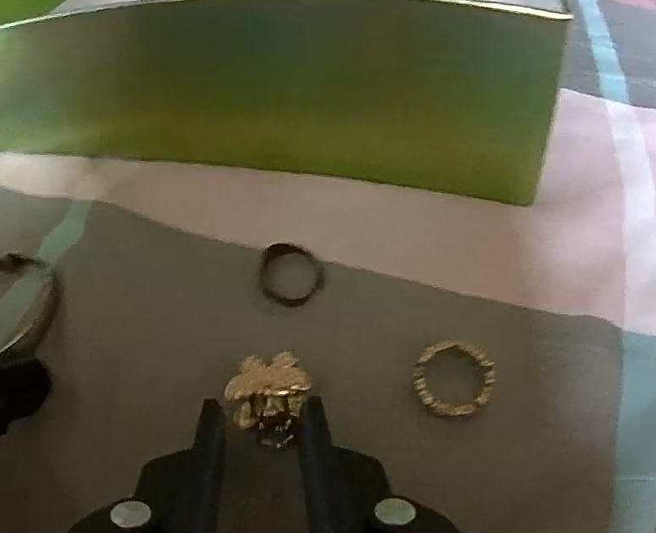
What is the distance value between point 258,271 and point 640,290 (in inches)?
4.98

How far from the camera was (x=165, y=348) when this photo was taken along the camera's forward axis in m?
0.148

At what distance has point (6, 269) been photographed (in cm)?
17.3

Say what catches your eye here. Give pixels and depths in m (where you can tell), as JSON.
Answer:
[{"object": "dark ring", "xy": [271, 290]}, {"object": "gold brooch", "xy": [271, 383], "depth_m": 0.127}, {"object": "gold beaded ring", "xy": [428, 397]}]

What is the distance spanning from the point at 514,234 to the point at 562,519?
0.305ft

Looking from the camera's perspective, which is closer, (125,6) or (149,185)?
(125,6)

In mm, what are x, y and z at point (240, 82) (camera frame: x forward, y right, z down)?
(164, -28, -61)

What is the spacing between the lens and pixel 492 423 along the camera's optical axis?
0.415ft

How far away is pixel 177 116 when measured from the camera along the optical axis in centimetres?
18.2

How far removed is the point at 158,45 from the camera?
0.158 metres

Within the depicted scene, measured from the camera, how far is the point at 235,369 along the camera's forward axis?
0.142 metres

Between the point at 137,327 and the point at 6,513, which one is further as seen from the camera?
the point at 137,327

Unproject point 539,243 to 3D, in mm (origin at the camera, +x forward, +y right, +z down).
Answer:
(163, 71, -8)

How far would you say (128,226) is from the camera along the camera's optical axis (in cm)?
18.2

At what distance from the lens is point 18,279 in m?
0.170

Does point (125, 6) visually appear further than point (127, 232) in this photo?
No

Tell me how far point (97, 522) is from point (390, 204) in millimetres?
139

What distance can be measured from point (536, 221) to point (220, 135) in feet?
0.387
